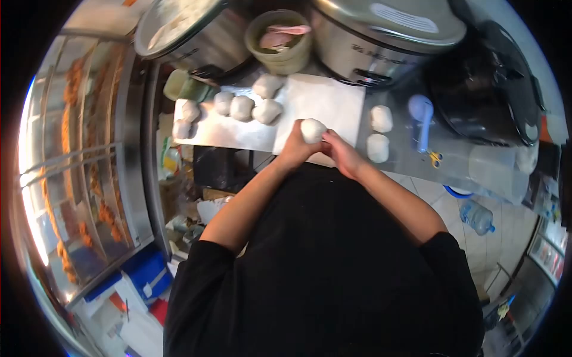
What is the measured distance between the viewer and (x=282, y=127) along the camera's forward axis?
23.00 inches

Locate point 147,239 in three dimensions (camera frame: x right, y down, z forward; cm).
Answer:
(-85.5, 31.5, 77.1)

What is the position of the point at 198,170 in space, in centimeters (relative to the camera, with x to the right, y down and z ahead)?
(-65.2, -10.4, 111.0)

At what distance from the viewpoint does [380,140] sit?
1.701 ft

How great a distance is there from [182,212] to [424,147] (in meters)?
1.778

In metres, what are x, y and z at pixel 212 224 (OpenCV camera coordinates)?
(-0.170, 0.080, 0.347)

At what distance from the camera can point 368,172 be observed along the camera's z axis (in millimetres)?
381

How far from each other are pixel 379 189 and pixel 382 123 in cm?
24.2

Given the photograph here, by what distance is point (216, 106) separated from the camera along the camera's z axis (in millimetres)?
551

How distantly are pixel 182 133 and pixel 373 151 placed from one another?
68.8 centimetres

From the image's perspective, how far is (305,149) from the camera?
42.4 centimetres

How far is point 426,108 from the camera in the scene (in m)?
0.461

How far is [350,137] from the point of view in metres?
0.562

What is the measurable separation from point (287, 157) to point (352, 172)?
15.5cm

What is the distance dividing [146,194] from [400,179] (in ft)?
6.015

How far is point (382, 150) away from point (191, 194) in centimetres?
158.6

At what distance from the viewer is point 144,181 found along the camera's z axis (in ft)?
2.341

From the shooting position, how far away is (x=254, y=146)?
621 mm
